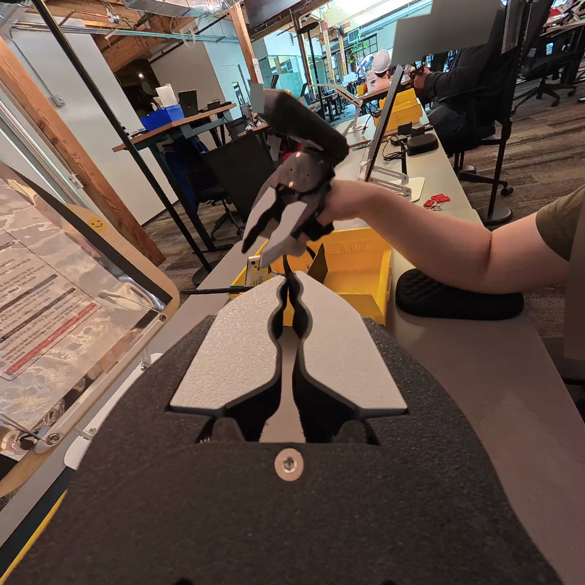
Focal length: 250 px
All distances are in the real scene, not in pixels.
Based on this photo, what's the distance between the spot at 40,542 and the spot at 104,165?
578.5 centimetres.
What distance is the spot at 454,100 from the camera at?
160.2 centimetres.
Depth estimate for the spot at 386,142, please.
152.0 centimetres.
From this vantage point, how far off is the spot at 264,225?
33.0 centimetres.
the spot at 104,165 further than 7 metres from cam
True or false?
False.
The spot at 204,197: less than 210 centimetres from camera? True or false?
False.
